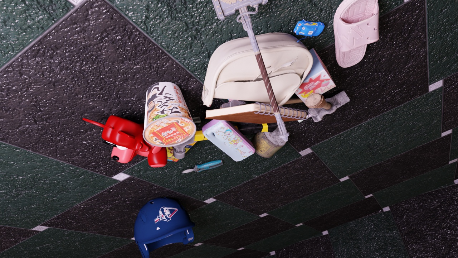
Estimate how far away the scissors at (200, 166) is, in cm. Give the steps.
Edges: (182, 172), (222, 162)
True span parallel to the image plane ≈ 15.3 cm
Span in pixels = √((222 - 182)² + (172 - 162)²) = 41 px
Focal length ≈ 330 px
Depth = focal length · true span / span in pixels = 330 · 15.3 / 41 = 123.1 cm
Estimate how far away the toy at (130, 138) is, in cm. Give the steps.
Edges: (83, 120), (165, 147)
True span parallel to the image plane ≈ 22.3 cm
Span in pixels = √((165 - 83)² + (147 - 120)²) = 86 px
Depth = focal length · true span / span in pixels = 330 · 22.3 / 86 = 85.6 cm
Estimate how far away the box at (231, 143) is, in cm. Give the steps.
Edges: (208, 122), (250, 155)
True span parallel to the image plane ≈ 15.4 cm
Span in pixels = √((250 - 208)² + (155 - 122)²) = 53 px
Depth = focal length · true span / span in pixels = 330 · 15.4 / 53 = 95.9 cm
